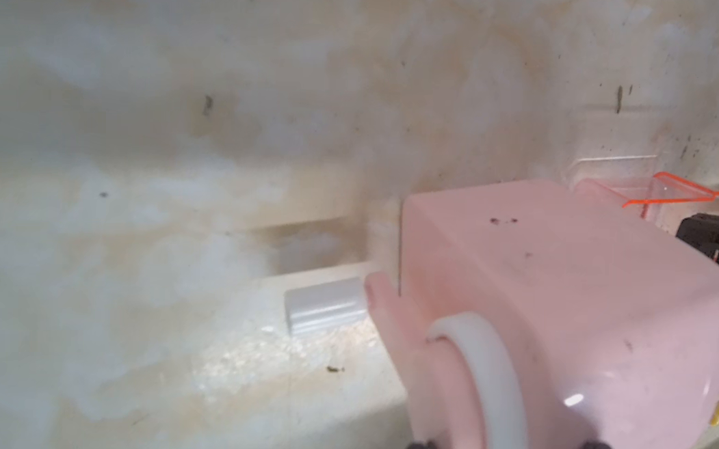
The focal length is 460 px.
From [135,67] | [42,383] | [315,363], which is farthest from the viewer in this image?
[315,363]

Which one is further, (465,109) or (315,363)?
(315,363)

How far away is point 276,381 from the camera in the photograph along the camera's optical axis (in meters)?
0.152

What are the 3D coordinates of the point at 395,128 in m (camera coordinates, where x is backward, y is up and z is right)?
(-0.130, 0.025, 0.011)

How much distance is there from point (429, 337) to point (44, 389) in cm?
9.1

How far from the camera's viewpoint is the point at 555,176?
154mm

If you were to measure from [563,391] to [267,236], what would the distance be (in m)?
0.083

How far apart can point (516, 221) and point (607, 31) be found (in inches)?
2.89

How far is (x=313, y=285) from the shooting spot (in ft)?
0.468

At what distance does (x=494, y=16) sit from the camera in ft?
0.406

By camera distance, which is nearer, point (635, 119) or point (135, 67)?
point (135, 67)

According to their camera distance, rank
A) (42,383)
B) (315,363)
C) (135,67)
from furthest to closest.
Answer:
(315,363) > (42,383) > (135,67)

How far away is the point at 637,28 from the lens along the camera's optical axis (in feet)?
0.457

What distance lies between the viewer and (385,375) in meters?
0.166

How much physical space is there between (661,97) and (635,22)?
34 millimetres

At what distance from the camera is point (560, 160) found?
0.152 metres

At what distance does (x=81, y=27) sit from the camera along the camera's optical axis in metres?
0.104

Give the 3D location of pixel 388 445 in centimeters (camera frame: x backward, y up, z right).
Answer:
(-18.0, -7.6, 1.3)

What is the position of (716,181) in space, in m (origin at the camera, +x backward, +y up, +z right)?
(-0.187, 0.018, 0.172)

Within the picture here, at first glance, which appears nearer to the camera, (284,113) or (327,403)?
(284,113)

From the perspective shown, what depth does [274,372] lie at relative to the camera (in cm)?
15.1

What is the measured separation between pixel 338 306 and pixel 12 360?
70 millimetres
